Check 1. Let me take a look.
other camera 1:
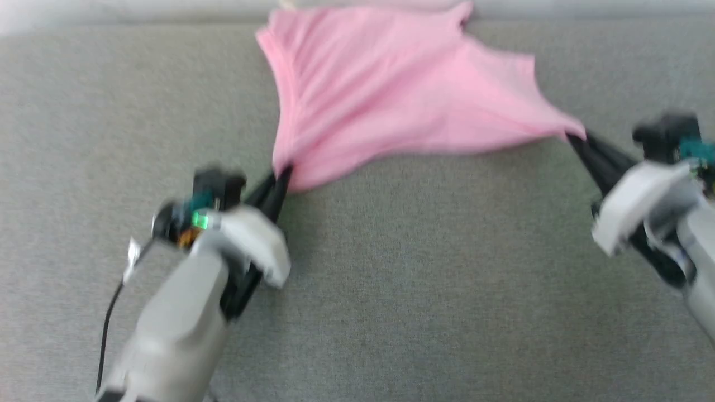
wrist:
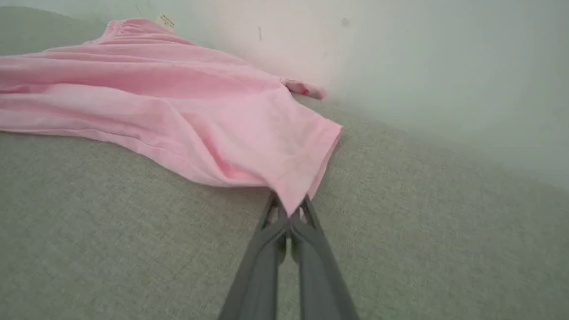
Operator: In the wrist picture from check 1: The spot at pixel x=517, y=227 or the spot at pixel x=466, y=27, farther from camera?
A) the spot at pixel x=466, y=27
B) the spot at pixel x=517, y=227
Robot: A
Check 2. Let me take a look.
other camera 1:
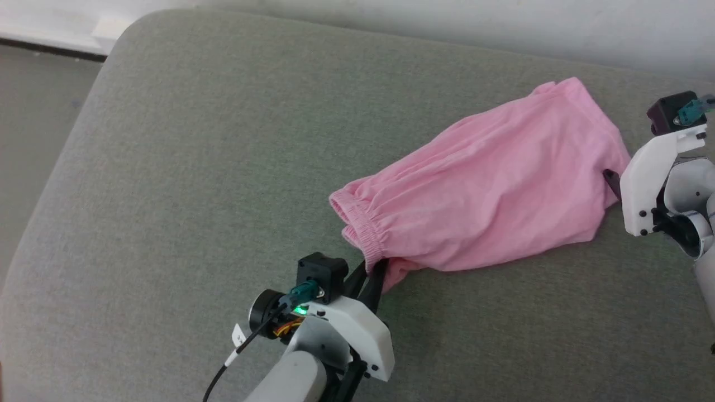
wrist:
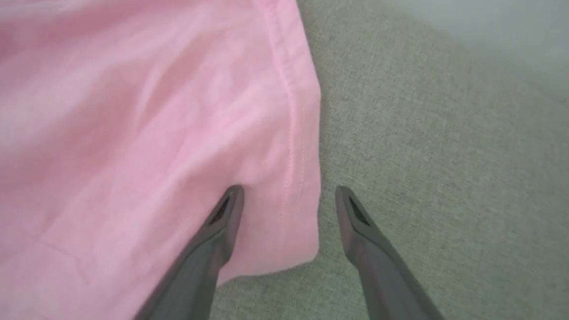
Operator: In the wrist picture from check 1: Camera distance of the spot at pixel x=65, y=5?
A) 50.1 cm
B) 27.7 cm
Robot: A
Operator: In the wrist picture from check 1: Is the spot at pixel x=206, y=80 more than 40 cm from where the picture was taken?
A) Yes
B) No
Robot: B
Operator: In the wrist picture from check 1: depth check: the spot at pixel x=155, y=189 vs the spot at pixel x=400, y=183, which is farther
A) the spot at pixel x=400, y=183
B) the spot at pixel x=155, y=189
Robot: A
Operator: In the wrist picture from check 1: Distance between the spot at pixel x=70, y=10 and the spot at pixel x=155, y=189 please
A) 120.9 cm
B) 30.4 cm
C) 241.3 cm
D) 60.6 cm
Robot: D
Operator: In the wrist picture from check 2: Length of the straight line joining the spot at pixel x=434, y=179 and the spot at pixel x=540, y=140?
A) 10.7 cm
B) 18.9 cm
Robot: A
